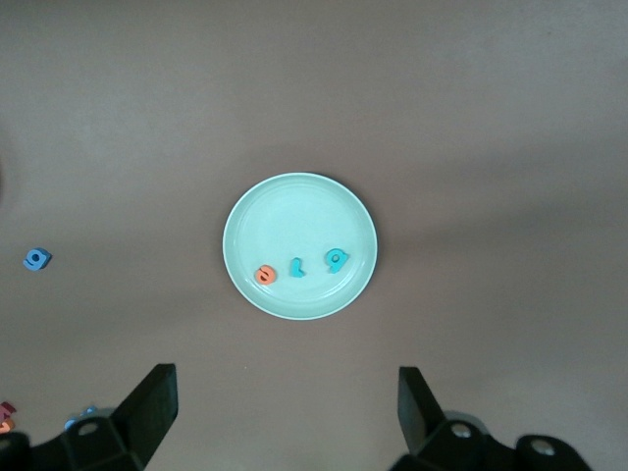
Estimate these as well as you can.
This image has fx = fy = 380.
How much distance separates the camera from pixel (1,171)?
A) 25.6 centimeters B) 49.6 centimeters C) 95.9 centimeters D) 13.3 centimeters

B

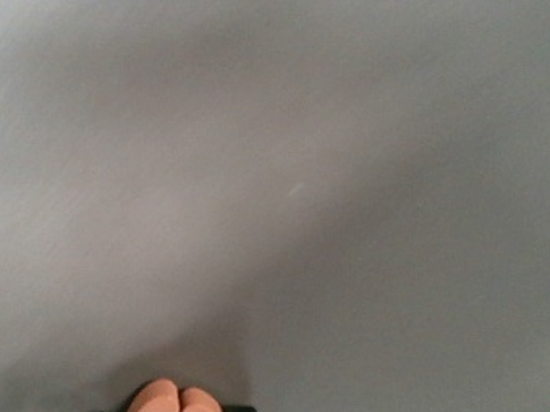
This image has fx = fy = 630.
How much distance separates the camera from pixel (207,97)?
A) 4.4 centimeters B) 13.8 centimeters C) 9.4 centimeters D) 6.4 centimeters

B

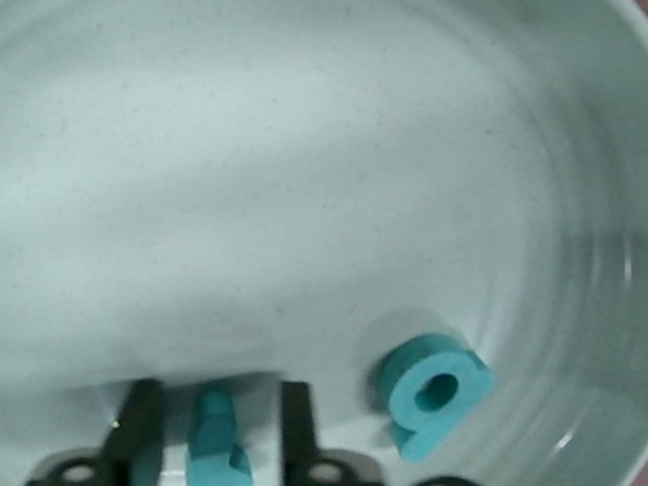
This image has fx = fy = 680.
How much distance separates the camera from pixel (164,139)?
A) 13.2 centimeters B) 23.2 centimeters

A

